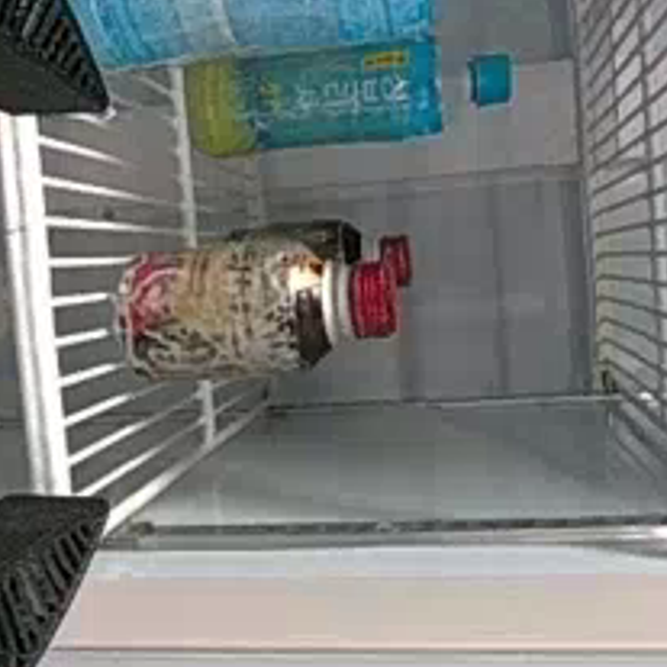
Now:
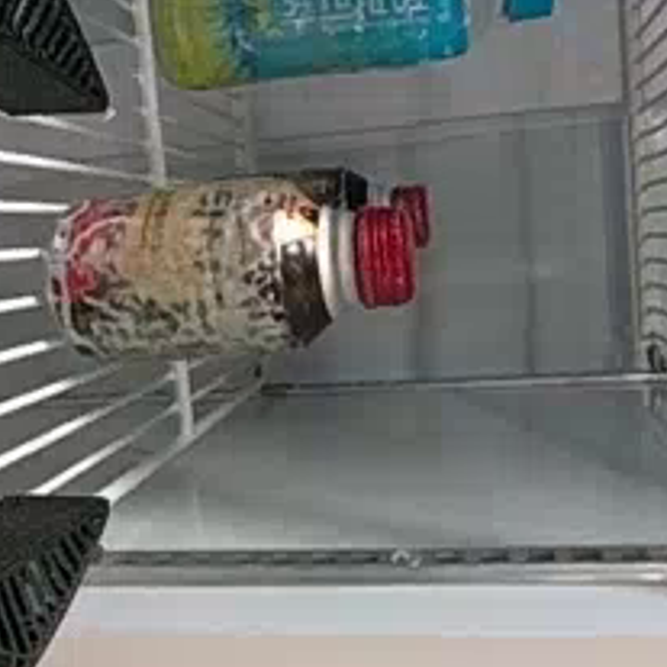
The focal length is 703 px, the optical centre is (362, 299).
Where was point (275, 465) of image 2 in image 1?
[284, 467]
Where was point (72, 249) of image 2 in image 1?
[134, 293]
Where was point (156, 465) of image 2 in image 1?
[183, 468]
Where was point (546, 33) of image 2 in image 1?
[508, 112]
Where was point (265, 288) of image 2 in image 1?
[283, 324]
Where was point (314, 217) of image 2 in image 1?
[319, 270]
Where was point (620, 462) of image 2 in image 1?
[563, 463]
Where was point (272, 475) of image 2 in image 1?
[282, 474]
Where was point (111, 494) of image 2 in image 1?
[148, 491]
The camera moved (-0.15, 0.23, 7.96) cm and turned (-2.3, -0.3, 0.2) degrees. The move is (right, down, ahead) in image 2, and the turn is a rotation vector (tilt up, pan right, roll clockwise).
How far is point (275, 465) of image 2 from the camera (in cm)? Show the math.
Match in image 1: (284, 467)
Lens distortion: small
Without the rotation = (284, 467) rotated by (2.3, 0.3, -0.2) degrees = (289, 438)
Parallax in y = 438 - 465 = -27 px
Pixels from centre = 438 - 299 = 139 px
Depth = (focal length · move down - pixels from centre · move ahead) / parallax = (703 · 0.23 - 139 · 7.96) / (-27) = (161.69 - 1106.44) / (-27) = -944.75 / (-27) = 35.0 cm
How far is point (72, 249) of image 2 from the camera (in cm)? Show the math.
Match in image 1: (134, 293)
Lens distortion: small
Without the rotation = (134, 293) rotated by (2.3, 0.3, -0.2) degrees = (138, 266)
Parallax in x = 138 - 72 = 66 px
Pixels from centre = 138 - 362 = -224 px
Depth = (focal length · move right - pixels from centre · move ahead) / parallax = (703 · (-0.15) - (-224) · 7.96) / 66 = (-105.45 - (-1783.04)) / 66 = 1677.59 / 66 = 25.4 cm
